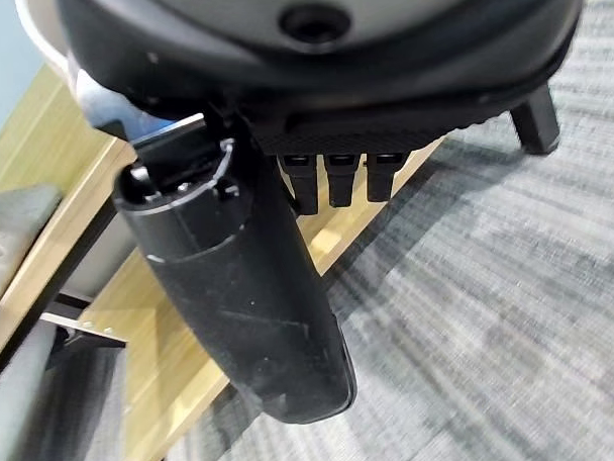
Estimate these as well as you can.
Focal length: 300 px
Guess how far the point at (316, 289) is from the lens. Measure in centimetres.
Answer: 6.7 cm
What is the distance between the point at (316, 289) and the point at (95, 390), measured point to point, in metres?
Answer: 0.940 m
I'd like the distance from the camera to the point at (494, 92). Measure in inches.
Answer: 2.1 in
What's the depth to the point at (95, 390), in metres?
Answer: 0.741 m
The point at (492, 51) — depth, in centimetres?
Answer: 4.6 cm
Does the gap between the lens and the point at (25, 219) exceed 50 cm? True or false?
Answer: false
